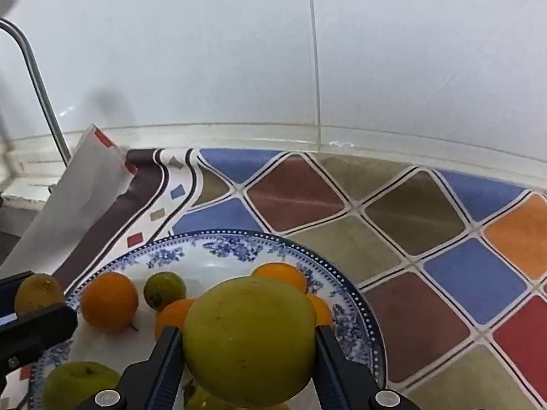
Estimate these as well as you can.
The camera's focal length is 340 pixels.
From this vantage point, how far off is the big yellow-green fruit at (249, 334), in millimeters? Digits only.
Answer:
101
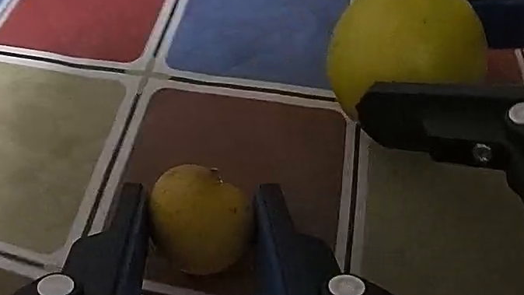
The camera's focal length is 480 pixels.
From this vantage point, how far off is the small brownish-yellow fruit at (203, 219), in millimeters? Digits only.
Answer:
109
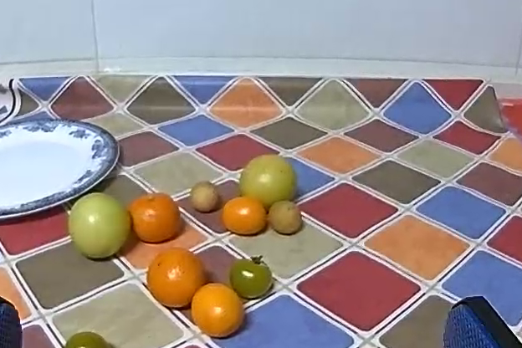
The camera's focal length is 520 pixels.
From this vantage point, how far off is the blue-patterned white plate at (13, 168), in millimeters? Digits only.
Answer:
521
